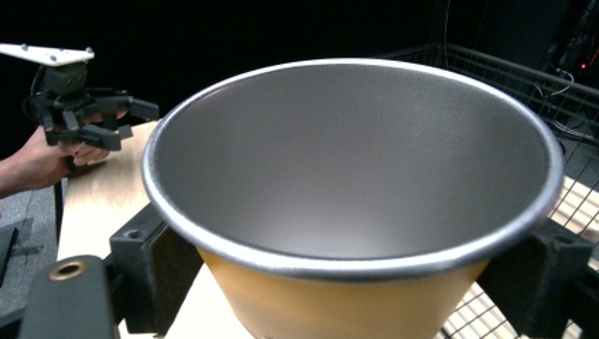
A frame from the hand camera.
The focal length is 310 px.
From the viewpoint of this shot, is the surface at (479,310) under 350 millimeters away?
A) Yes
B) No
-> A)
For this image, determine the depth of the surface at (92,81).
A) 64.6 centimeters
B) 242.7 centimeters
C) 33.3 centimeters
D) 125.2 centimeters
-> A)
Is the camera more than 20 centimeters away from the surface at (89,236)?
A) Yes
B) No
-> A)
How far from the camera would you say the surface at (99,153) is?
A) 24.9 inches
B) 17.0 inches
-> B)
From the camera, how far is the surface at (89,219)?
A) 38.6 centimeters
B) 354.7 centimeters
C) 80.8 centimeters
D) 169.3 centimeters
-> A)
